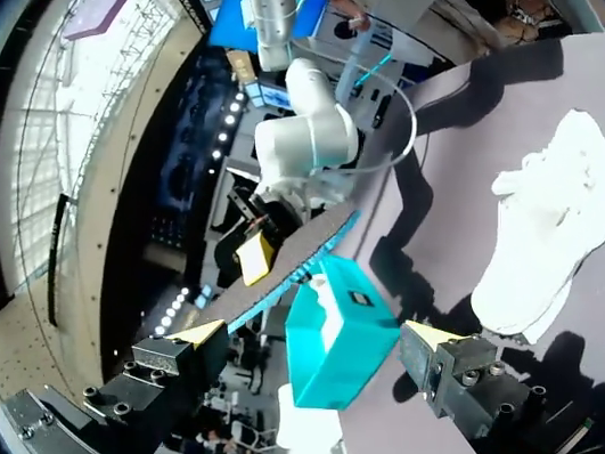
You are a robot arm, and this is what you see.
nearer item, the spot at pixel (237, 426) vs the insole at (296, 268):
insole at (296, 268)
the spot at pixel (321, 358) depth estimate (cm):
68
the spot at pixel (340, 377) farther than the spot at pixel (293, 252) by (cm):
28
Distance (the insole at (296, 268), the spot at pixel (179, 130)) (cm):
664
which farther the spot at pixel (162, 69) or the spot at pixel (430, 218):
spot at pixel (162, 69)
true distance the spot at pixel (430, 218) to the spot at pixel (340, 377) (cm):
39
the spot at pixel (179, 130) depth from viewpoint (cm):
535
